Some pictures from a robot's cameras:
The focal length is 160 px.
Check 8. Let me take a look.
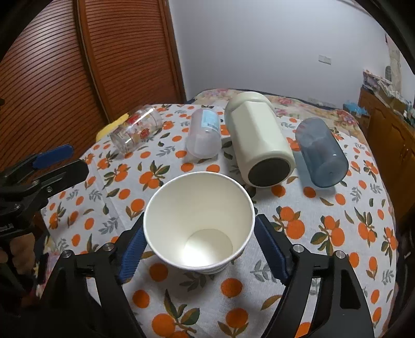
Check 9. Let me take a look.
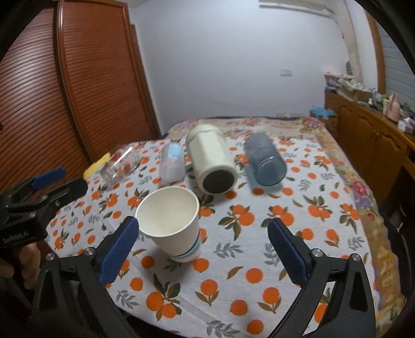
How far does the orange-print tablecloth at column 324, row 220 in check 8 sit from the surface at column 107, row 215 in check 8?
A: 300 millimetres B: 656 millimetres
A
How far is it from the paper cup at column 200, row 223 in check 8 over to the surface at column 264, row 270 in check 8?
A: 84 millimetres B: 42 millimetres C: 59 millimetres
A
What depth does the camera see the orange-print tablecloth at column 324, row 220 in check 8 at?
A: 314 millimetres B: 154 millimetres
B
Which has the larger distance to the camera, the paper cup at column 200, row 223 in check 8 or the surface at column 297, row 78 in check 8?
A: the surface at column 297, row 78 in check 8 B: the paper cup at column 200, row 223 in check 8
A
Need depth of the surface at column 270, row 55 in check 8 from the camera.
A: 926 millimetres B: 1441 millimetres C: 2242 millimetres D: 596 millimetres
B
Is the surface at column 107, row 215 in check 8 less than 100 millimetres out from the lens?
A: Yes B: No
B
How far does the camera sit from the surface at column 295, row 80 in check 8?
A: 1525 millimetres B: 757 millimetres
A
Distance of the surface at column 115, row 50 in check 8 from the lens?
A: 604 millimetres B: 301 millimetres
A
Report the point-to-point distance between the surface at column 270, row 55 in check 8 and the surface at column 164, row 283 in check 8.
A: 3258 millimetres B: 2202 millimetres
B
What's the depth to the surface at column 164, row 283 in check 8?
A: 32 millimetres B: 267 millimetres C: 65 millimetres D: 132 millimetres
D
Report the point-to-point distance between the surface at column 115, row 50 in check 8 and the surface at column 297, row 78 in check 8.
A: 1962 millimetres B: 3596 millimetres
A
